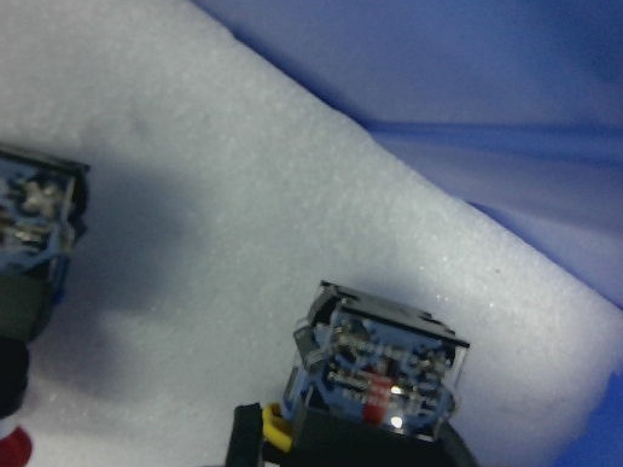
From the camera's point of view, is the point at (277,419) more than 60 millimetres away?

Yes.

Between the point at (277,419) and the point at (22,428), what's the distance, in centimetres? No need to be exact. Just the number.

7

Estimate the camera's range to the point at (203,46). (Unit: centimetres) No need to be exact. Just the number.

14

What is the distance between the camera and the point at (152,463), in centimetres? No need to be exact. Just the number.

16

